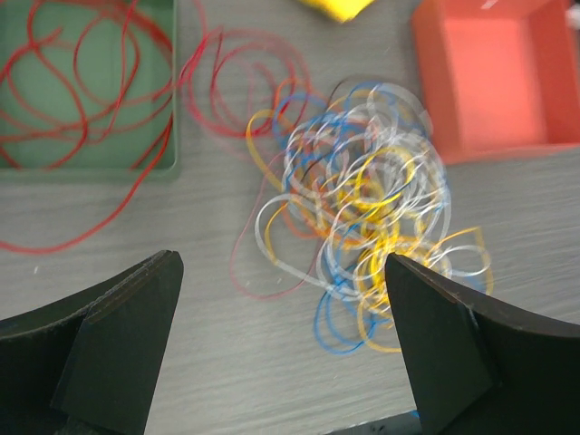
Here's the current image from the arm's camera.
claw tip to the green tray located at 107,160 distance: 287 mm
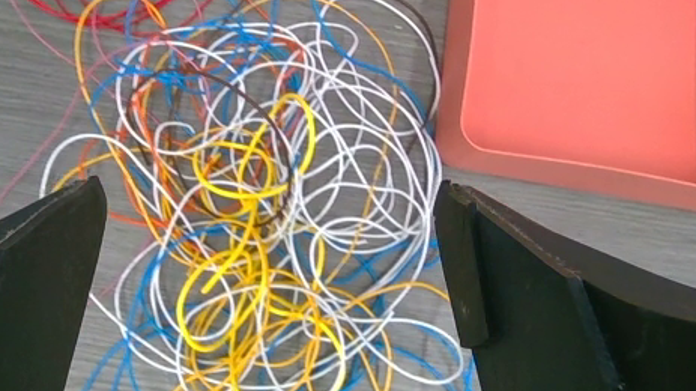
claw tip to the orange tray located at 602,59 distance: 318 mm
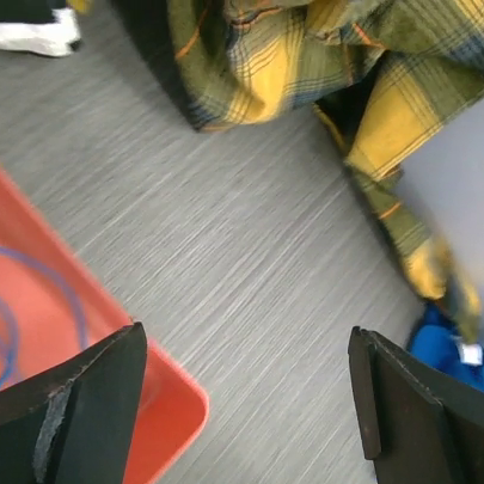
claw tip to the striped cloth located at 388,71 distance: 211 mm
